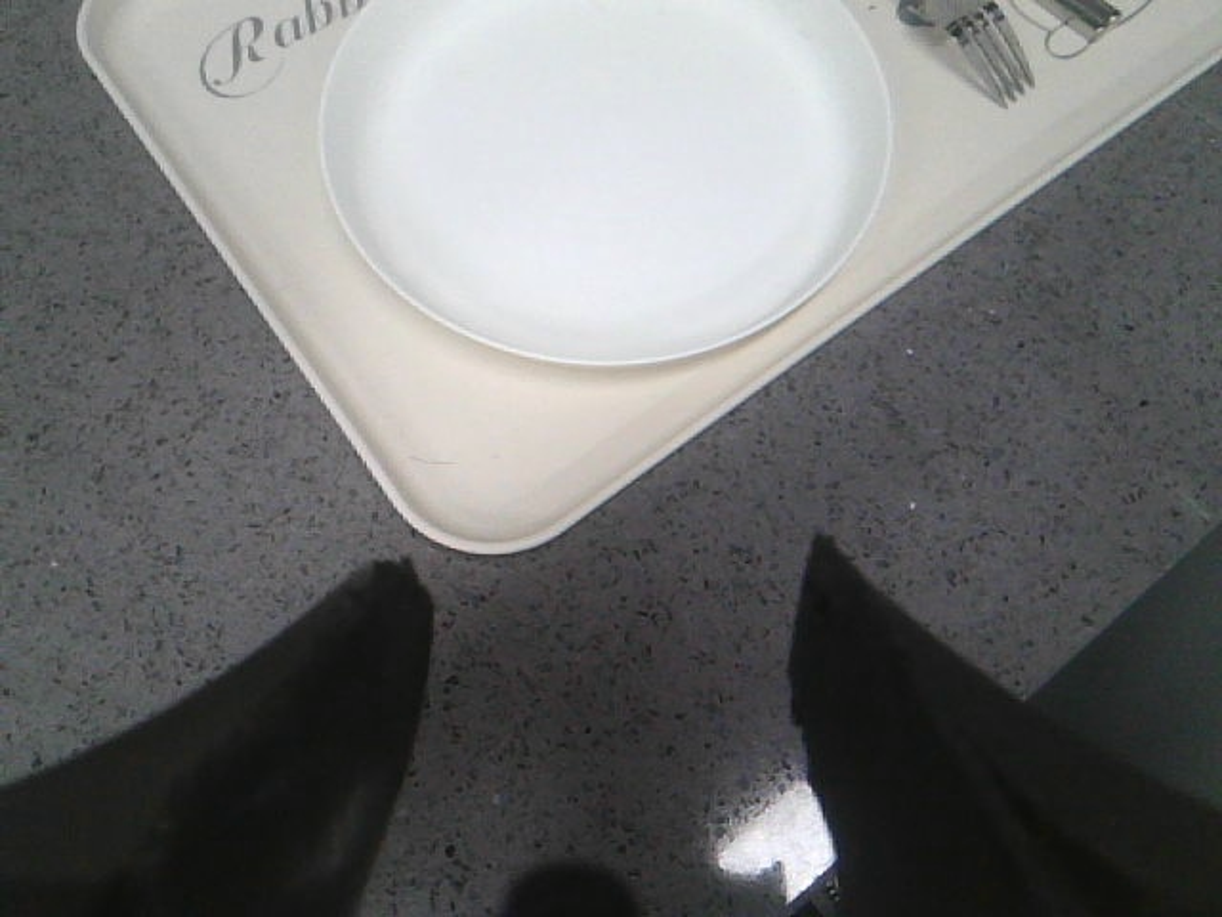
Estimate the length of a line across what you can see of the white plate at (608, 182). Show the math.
True size ~ 17.7 cm
Edges: (327, 182), (883, 182)
Size in pixels = 883 - 327 = 556 px
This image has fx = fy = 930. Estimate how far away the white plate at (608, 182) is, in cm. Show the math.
Distance from the camera = focal length * true size / size in pixels = 930 * 17.7 / 556 = 29.6 cm
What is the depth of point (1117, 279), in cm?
30.4
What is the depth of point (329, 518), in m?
0.27
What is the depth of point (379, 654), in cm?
10.2
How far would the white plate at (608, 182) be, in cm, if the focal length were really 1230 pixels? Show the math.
Distance from the camera = focal length * true size / size in pixels = 1230 * 17.7 / 556 = 39.2 cm
